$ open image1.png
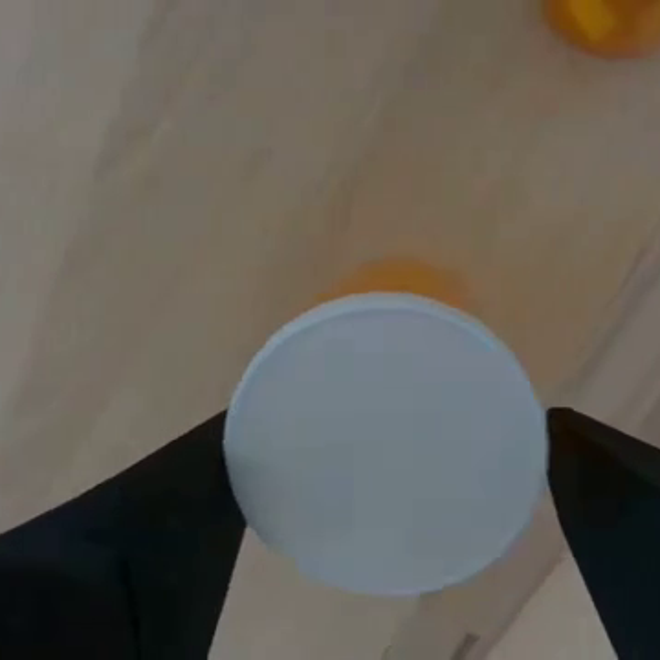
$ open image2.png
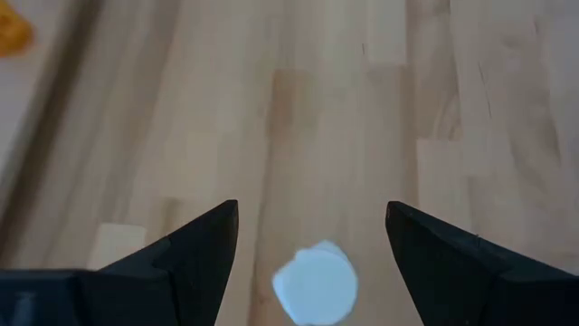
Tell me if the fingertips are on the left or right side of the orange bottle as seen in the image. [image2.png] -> Right.
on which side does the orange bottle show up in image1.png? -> Right.
